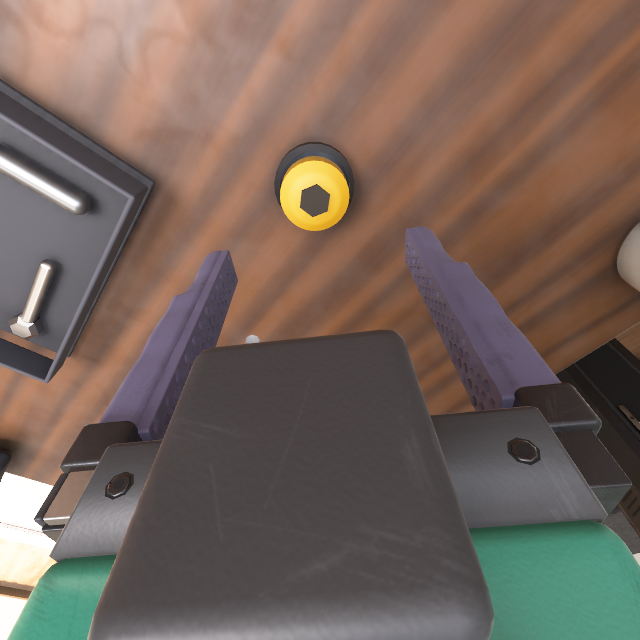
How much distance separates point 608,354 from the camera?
73.5 centimetres

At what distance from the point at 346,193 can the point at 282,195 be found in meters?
0.044

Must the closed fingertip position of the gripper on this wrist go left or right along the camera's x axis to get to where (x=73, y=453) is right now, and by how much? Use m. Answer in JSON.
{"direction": "left", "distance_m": 0.052}

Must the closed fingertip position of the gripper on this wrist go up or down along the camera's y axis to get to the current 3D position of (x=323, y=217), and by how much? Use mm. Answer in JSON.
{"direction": "up", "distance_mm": 41}

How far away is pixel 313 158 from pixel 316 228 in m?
0.046

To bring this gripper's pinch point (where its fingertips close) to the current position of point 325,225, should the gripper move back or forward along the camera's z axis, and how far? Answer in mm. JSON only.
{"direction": "forward", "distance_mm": 86}

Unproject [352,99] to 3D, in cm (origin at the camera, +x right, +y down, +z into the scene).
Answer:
(2.2, -14.9, 23.7)

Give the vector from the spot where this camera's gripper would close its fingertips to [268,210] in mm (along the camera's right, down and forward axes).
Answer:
(-40, -57, 114)

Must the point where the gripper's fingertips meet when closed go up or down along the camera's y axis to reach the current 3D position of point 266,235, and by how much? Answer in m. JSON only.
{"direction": "up", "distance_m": 0.040}

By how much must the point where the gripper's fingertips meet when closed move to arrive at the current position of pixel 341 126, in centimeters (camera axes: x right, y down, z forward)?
(1.6, -10.5, 8.0)

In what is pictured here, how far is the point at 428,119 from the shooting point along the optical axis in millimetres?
245

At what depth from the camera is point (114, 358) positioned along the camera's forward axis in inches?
14.53

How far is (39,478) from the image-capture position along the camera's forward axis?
1.641 ft

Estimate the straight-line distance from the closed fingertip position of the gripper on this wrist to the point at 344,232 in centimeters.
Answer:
13.5

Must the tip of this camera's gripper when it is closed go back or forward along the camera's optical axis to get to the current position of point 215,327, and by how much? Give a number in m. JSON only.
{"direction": "back", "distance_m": 0.034}

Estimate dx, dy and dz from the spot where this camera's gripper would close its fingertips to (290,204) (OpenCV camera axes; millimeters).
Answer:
(-19, -49, 74)

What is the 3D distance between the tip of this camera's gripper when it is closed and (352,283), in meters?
0.158

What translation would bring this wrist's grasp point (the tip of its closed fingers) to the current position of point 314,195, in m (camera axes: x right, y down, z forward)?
(-0.003, -0.053, 0.068)

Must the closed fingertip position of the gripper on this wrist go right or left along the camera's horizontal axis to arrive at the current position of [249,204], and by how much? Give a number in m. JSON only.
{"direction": "left", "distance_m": 0.055}

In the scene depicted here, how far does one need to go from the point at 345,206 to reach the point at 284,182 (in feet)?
0.147
